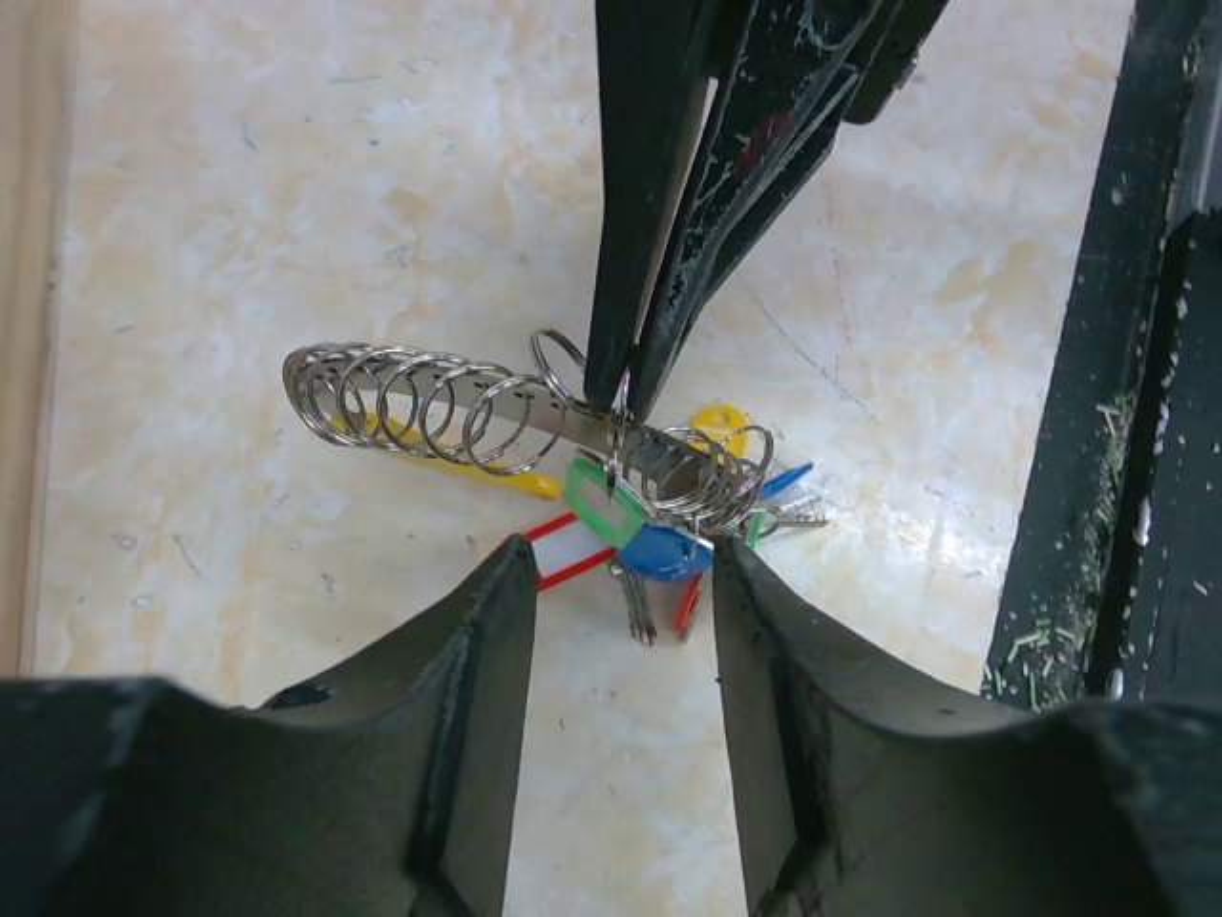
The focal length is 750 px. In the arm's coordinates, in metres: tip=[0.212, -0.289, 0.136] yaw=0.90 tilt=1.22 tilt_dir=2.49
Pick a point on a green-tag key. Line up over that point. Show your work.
Green-tag key: at (617, 516)
Going straight down, the gripper lands at: (649, 633)
Gap right in the picture ≈ -0.003 m
Gap up in the picture ≈ 0.014 m
Picture right, in the arm's axes = (cos(yaw), sin(yaw)) = (cos(0.90), sin(0.90)) = (0.622, 0.783)
Picture up, in the arm's axes = (-sin(yaw), cos(yaw)) = (-0.783, 0.622)
Move = gap right · picture right + gap up · picture up = -0.003 · (0.622, 0.783) + 0.014 · (-0.783, 0.622) = (-0.013, 0.006) m
Target = tip + move = (0.212, -0.289) + (-0.013, 0.006) = (0.199, -0.283) m
Length of the move = √((-0.013)² + 0.006²) = 0.014 m
Lined up before moving (within 0.02 m)? 0.014 < 0.02, so yes
